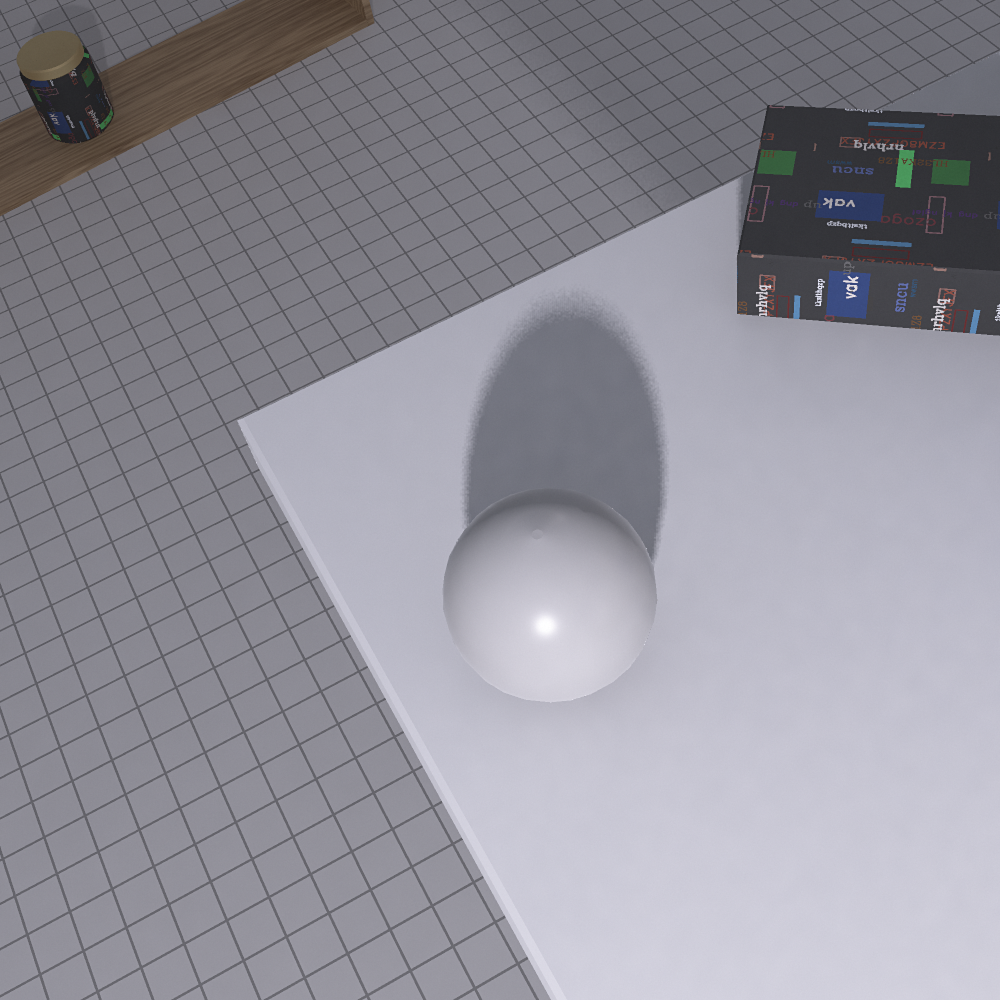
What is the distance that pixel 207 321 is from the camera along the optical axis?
5.186 ft

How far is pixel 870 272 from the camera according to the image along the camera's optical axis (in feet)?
1.422

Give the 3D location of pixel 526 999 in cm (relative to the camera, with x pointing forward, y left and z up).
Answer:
(110.1, -2.1, -38.7)

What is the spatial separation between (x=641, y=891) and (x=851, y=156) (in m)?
0.245

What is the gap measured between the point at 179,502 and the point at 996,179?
3.630ft

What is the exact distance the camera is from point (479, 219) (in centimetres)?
161.7

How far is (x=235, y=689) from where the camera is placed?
4.263 feet

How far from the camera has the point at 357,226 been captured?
1.638 meters

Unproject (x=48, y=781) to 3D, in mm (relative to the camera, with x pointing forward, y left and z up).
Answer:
(1270, 404, -252)

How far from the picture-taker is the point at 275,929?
1.162 m

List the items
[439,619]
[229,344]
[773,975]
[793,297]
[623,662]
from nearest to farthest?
[773,975] → [623,662] → [439,619] → [793,297] → [229,344]

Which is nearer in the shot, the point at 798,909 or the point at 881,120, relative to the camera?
the point at 798,909

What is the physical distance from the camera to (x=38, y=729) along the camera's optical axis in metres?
1.303

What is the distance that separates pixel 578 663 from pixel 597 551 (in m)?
0.028

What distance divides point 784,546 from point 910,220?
113 millimetres

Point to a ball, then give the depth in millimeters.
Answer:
(549, 594), 349 millimeters

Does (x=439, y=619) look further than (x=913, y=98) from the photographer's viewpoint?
No

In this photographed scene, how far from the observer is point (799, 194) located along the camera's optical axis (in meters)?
0.452
